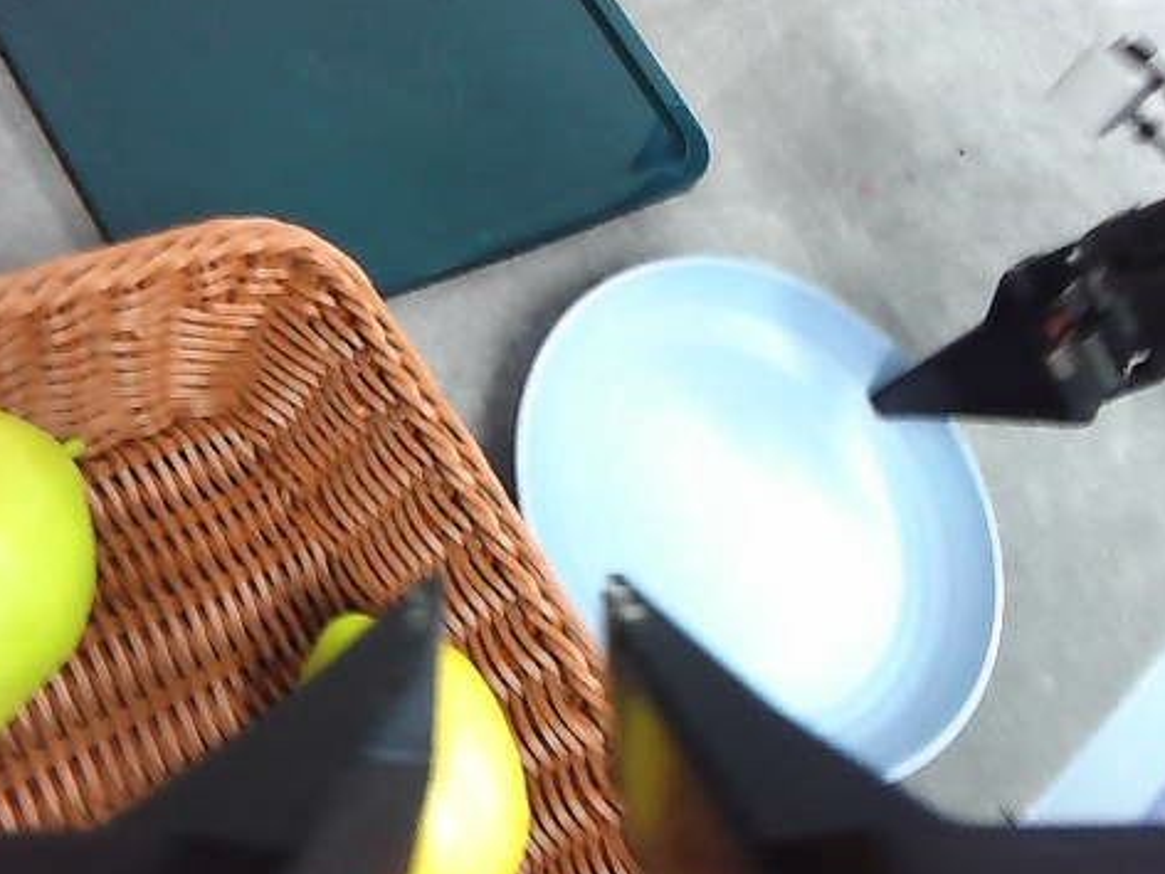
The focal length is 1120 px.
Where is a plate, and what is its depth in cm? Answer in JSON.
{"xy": [707, 453], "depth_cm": 43.5}
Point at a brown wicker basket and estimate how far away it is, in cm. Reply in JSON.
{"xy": [285, 470], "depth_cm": 34.5}
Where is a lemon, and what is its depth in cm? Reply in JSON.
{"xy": [470, 843], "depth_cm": 26.4}
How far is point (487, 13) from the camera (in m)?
0.491
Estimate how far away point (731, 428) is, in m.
0.447
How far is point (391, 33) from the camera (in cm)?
46.1
